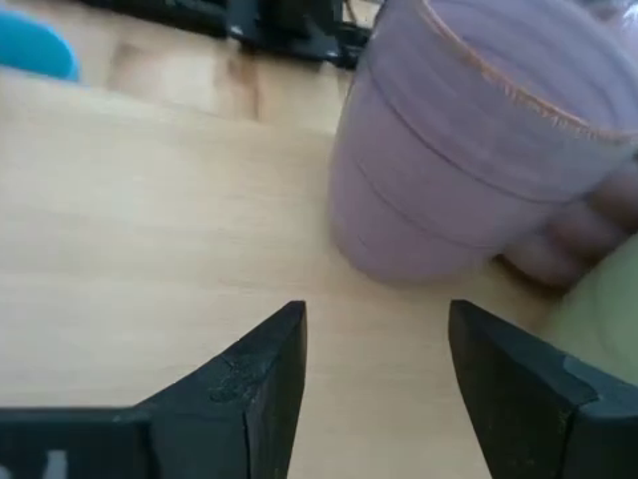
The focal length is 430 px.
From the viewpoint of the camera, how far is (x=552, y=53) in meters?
0.147

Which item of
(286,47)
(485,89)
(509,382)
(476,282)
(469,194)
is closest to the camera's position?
(509,382)

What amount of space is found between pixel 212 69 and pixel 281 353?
16.63 inches

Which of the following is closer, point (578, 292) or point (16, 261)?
point (16, 261)

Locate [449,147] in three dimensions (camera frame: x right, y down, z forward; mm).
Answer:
(37, -26, 118)

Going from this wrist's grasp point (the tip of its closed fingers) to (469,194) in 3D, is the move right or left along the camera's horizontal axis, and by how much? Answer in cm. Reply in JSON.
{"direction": "right", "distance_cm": 2.9}

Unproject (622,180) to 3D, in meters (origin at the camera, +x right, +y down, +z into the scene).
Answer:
(0.109, -0.021, 0.148)

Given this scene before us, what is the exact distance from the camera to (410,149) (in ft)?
0.417

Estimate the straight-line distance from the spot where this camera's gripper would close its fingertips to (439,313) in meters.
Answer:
0.087

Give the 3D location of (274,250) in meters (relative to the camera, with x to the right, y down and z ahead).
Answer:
(-0.018, 0.005, 0.177)

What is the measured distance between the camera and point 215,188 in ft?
0.605

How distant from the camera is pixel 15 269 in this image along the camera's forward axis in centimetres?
14.1

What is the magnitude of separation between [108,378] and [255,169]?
0.341ft

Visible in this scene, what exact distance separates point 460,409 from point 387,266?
0.203ft

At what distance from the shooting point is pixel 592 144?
0.105m

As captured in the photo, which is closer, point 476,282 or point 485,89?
point 485,89

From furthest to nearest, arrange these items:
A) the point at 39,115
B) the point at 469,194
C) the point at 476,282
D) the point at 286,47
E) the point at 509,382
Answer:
the point at 286,47
the point at 476,282
the point at 39,115
the point at 469,194
the point at 509,382

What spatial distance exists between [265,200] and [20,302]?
3.70 inches

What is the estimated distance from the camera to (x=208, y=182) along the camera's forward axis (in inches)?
7.24

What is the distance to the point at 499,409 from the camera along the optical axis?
78mm

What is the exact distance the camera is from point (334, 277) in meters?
0.179

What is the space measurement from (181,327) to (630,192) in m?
0.166

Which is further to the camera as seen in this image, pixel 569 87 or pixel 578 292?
pixel 578 292

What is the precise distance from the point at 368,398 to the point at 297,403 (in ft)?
0.239

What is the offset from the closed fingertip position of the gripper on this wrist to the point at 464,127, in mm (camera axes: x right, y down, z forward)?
(22, -49, 4)

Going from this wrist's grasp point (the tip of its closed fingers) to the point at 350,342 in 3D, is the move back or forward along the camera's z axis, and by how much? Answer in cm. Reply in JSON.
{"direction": "forward", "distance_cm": 5.7}

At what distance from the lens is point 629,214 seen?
0.508 feet
